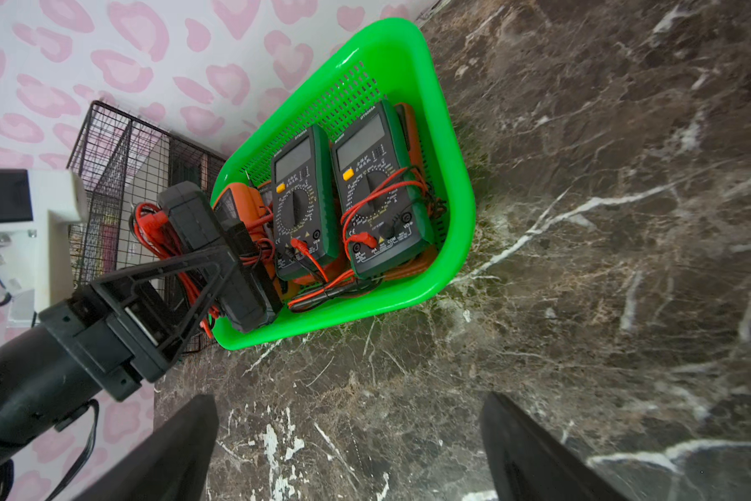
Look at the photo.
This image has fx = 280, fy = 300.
[INFO] wrist cam up-down from the tool axis to the green basket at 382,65: Up 12.1 cm.
[INFO] the black multimeter at 304,211 lateral side relative to the gripper: Left.
[INFO] the green basket L-R distance from jaws: Right 3.5 cm.
